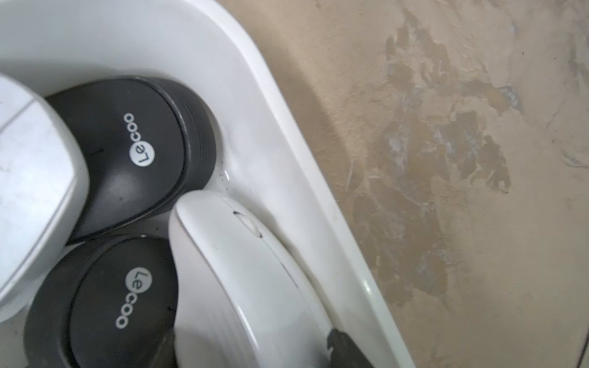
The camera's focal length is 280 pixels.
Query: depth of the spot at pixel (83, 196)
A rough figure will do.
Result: 0.09 m.
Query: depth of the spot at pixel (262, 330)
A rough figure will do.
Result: 0.08 m.
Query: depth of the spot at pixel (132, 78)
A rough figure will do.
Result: 0.11 m.
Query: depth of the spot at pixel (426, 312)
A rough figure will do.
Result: 0.19 m.
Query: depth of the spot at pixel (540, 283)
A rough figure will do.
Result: 0.23 m.
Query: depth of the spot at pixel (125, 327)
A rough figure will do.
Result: 0.09 m.
